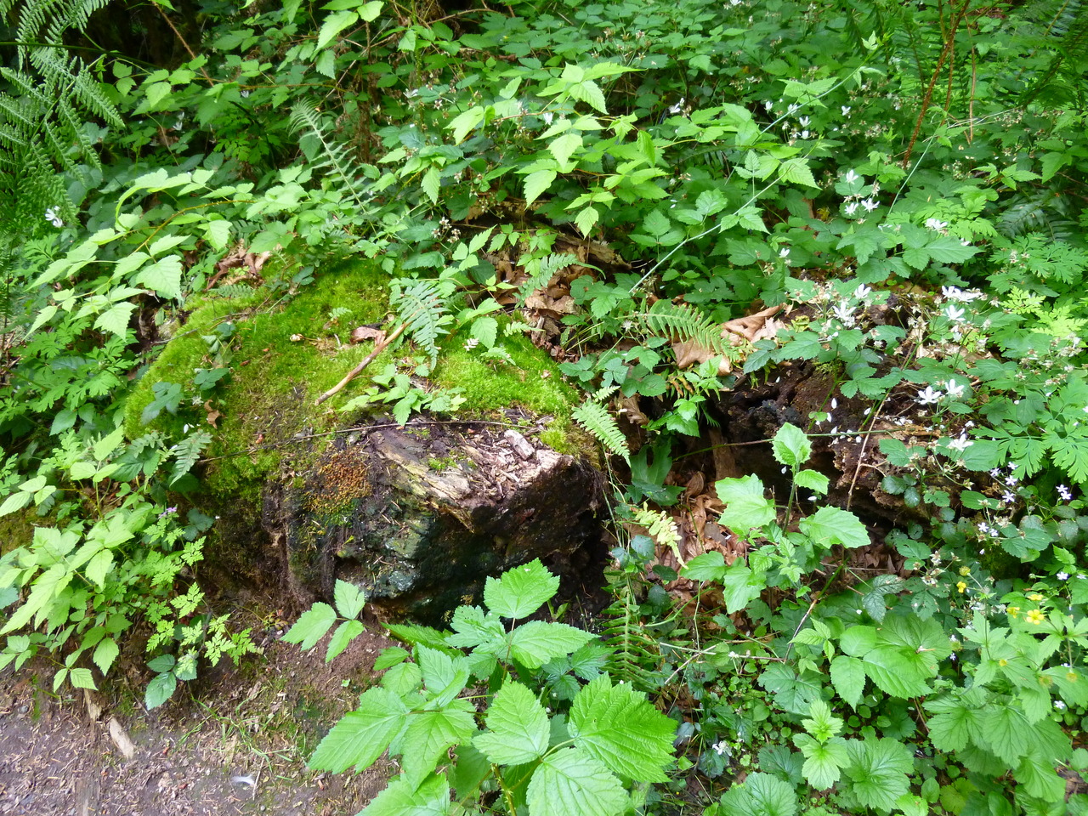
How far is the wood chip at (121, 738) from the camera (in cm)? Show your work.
Opposite edges: (108, 721), (133, 757)
Actual size ~ 8.4 cm
Apparent size = sqrt((133 - 108)**2 + (757 - 721)**2) = 44 px
Focal length ~ 790 px
Distance = focal length * actual size / apparent size = 790 * 8.4 / 44 = 150.8 cm
